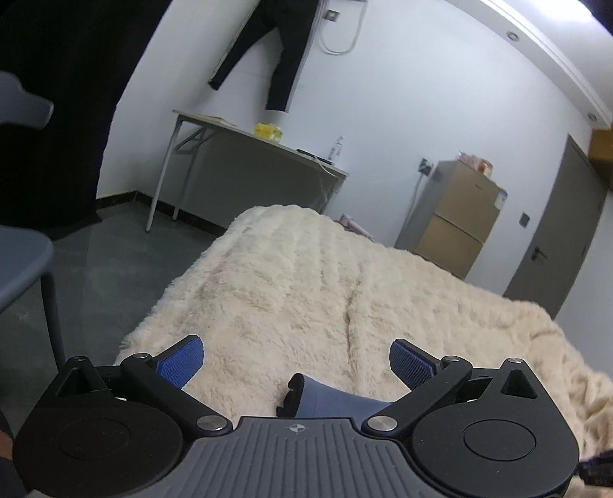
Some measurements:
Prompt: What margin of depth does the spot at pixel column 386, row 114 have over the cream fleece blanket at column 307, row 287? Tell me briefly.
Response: Roughly 1.03 m farther from the camera.

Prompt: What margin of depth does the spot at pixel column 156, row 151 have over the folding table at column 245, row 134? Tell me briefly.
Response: Roughly 0.41 m farther from the camera.

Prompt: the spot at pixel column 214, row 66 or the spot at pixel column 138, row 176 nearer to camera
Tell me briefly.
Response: Going with the spot at pixel column 214, row 66.

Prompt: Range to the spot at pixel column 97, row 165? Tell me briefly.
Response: About 1.14 m.

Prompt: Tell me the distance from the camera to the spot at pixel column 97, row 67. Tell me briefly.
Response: It's about 0.76 m away.

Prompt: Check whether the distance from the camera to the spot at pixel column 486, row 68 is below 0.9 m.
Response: no

